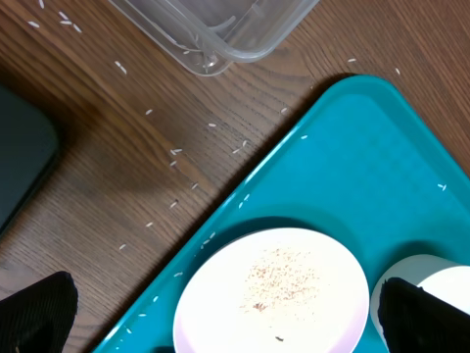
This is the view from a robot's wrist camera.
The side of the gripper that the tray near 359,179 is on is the right.
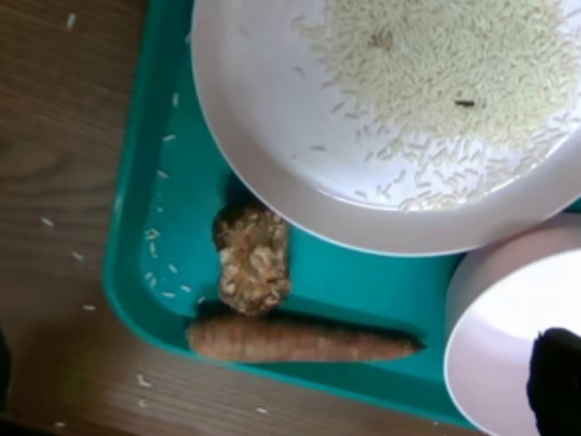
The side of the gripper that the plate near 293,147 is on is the right.
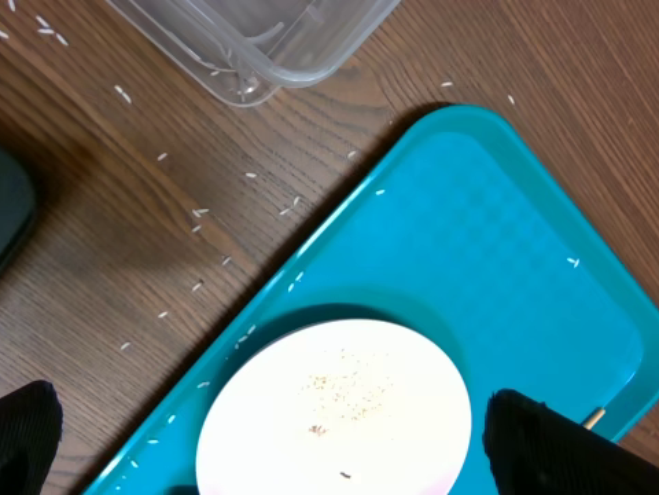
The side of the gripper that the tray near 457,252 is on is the right.
